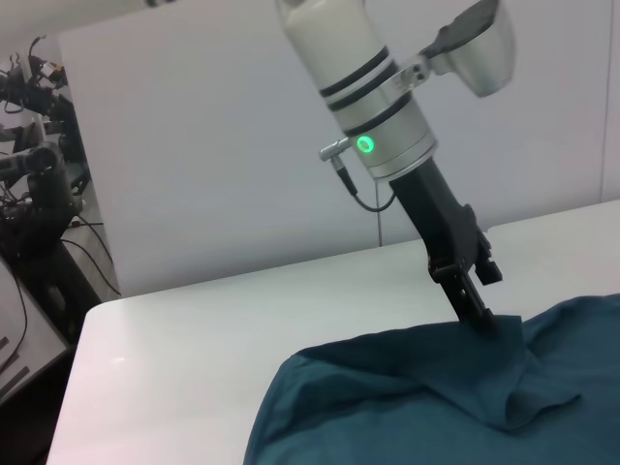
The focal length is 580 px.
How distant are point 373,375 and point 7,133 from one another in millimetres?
1534

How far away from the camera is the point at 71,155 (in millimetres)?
1654

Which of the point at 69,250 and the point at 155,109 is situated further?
the point at 69,250

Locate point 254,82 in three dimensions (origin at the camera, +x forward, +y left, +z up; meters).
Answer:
(0.735, 0.077, 0.189)

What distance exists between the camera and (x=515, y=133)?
2.709 ft

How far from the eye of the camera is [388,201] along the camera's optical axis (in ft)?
2.703

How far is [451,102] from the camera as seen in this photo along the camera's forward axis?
78.8 centimetres

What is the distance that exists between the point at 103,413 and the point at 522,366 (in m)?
0.403

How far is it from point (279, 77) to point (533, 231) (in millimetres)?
423

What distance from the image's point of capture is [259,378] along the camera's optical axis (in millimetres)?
597

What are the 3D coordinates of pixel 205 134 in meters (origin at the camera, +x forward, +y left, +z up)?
(0.754, 0.142, 0.129)

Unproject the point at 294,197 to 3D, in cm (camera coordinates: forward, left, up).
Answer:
(80.9, 3.1, 5.1)

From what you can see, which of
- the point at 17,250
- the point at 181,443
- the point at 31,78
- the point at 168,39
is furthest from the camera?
the point at 17,250

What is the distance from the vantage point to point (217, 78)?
727 millimetres

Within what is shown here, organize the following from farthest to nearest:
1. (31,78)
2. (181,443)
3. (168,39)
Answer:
(31,78) > (168,39) > (181,443)

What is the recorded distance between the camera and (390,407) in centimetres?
52.6

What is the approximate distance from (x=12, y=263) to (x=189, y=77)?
1.140 metres

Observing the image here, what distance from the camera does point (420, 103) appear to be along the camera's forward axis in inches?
30.78

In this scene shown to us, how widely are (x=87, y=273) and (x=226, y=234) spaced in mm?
1117

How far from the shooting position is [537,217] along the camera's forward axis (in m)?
0.889

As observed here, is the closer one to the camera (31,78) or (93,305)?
(31,78)

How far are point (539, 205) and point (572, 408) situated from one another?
44.5 cm
